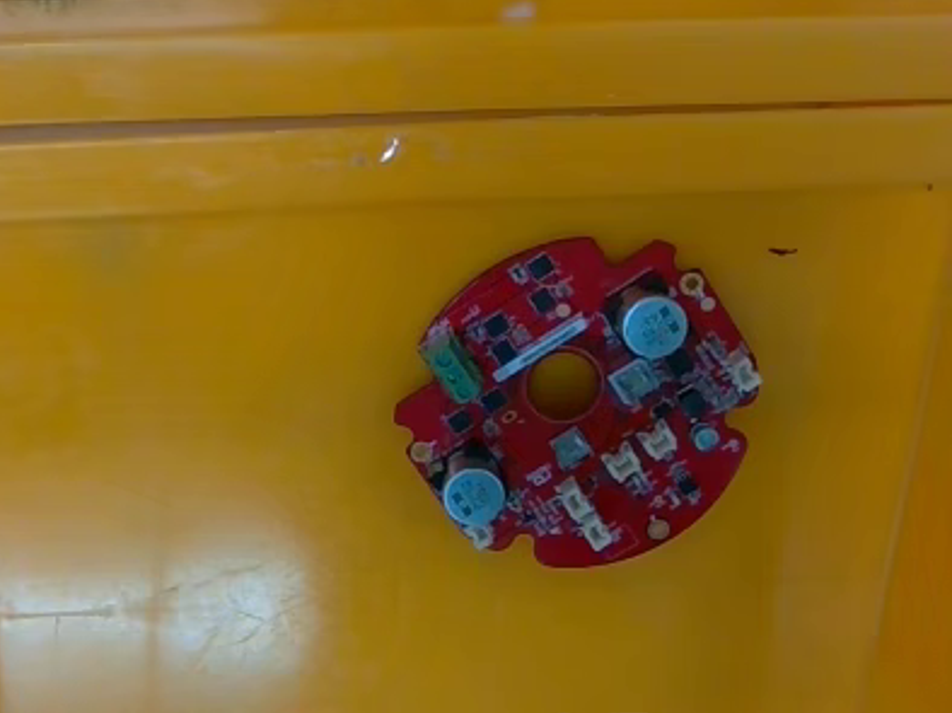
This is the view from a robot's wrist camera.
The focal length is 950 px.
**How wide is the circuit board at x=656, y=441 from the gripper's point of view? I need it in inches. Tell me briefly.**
The breadth of the circuit board at x=656, y=441 is about 3.5 in.

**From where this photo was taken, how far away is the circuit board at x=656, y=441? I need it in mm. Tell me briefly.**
Relative to the camera, the circuit board at x=656, y=441 sits at a depth of 255 mm.

